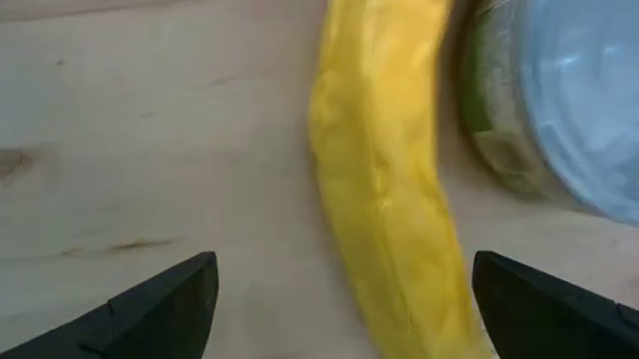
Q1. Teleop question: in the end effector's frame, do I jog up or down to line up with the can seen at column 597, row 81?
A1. In the end effector's frame, pointing straight at the can seen at column 597, row 81 requires the gripper to move up.

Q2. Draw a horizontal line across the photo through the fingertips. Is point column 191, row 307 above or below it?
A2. Point column 191, row 307 appears below the fingertips in the photo.

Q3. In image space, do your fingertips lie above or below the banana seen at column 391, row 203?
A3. In the photo, the fingertips are below the banana seen at column 391, row 203.

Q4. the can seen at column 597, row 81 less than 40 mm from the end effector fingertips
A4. nope

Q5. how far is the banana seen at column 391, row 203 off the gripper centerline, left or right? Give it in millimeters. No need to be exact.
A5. Probably 8 mm right.

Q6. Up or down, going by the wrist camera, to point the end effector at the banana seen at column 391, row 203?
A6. Go up to aim at the banana seen at column 391, row 203.

